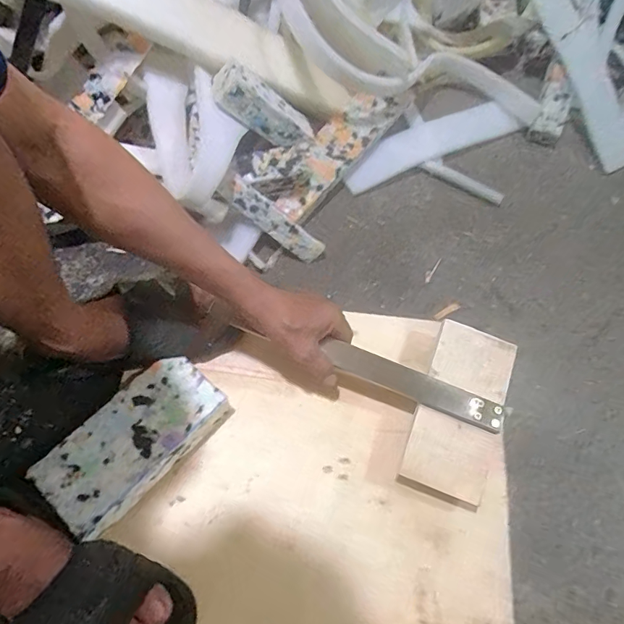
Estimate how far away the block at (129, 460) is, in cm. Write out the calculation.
Endpoints: (56, 514), (206, 378)
Real span ≈ 22.3 cm
Span in the image = √((206 - 56)² + (514 - 378)²) = 202 px
Focal length ≈ 430 px
Distance from the camera = focal length × real span / span in the image = 430 × 22.3 / 202 = 47.5 cm
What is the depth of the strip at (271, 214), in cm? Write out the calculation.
Endpoints: (233, 185), (320, 257)
Real span ≈ 15.3 cm
Span in the image = √((320 - 233)² + (257 - 185)²) = 113 px
Distance from the camera = focal length × real span / span in the image = 430 × 15.3 / 113 = 58.2 cm
